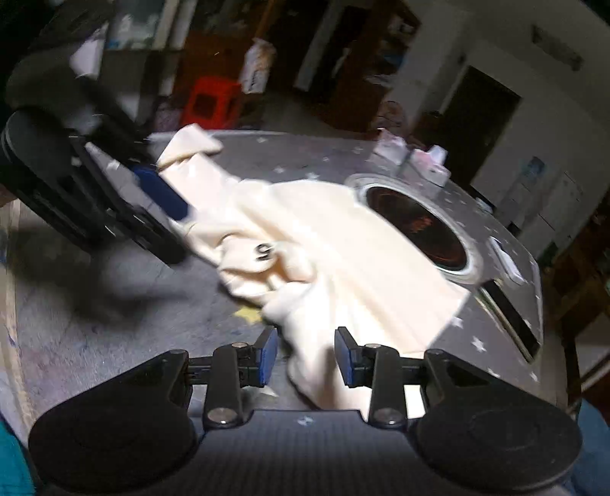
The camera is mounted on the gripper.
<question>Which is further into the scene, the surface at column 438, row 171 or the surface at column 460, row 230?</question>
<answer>The surface at column 438, row 171</answer>
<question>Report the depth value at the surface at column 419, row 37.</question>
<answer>293.0 cm</answer>
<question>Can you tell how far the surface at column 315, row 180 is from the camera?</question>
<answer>45.3 cm</answer>
